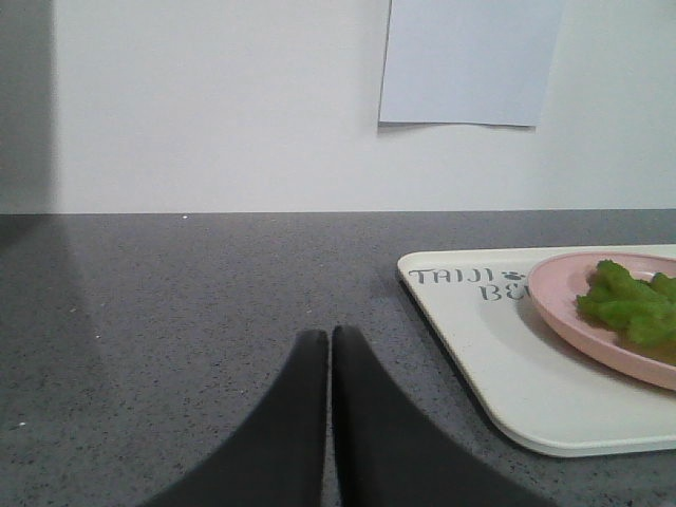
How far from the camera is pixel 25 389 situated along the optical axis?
1.026 ft

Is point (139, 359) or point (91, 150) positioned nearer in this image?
point (139, 359)

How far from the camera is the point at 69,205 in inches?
25.40

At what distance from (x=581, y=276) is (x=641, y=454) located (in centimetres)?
20.3

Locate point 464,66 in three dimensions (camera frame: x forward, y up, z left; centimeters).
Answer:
(63.5, 19.7, -16.7)

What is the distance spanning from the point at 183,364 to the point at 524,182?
527 millimetres

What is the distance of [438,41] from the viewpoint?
0.621 meters

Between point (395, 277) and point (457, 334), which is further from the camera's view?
point (395, 277)

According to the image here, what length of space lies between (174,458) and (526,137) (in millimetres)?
582

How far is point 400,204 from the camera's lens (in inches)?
27.28

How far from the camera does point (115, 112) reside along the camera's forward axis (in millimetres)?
617

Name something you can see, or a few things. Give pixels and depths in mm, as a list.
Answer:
- vegetables (633, 306): 373 mm
- tray (496, 360): 353 mm

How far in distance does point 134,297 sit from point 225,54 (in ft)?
1.034

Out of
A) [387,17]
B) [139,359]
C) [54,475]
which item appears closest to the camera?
[54,475]

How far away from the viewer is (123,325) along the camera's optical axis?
0.388 meters

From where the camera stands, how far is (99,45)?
589 mm

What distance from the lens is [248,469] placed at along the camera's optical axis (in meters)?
0.066

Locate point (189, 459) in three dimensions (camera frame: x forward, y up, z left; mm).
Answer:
(264, -115, 68)
